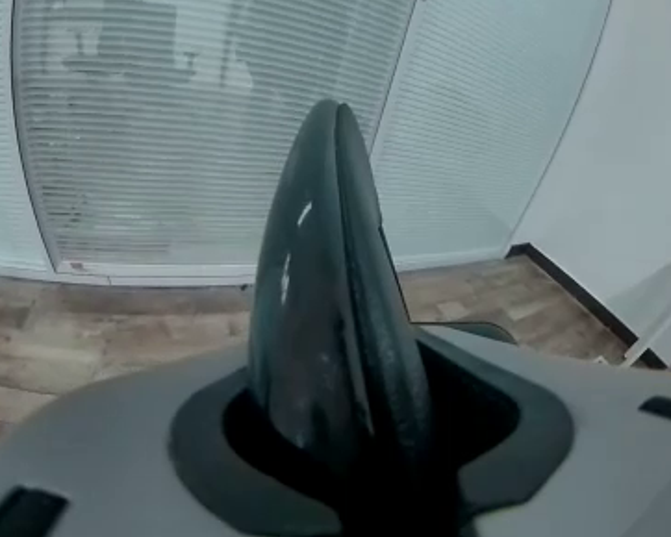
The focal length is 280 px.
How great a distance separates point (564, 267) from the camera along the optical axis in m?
1.479

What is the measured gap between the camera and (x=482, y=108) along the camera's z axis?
2.968 ft

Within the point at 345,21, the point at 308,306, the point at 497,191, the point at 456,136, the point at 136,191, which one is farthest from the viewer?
the point at 497,191

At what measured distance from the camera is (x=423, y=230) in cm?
125.5

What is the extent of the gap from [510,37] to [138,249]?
1.637 meters

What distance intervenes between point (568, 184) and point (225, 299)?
6.274 ft

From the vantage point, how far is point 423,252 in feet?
4.449

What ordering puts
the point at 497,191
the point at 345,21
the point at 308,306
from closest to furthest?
the point at 308,306
the point at 345,21
the point at 497,191

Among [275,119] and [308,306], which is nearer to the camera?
[308,306]

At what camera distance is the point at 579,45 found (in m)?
0.782

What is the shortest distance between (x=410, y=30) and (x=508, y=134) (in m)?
0.713

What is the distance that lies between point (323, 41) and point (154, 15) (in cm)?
47.2

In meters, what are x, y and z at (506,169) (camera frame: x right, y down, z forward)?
(0.860, -0.464, 1.177)

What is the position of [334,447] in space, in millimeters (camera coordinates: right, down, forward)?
(-1, 52, 79)

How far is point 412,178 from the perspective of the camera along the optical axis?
103.9 centimetres

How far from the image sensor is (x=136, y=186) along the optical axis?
77.4 centimetres

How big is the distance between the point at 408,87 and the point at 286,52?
0.425 m

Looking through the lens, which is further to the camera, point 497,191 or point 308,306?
point 497,191

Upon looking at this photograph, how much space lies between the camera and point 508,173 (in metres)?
1.198

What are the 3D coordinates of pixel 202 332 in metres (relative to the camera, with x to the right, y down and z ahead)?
(-0.459, 0.235, 0.974)

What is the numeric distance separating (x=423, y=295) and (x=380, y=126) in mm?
761

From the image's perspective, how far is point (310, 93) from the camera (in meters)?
0.728

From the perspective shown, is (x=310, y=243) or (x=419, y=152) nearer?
(x=310, y=243)
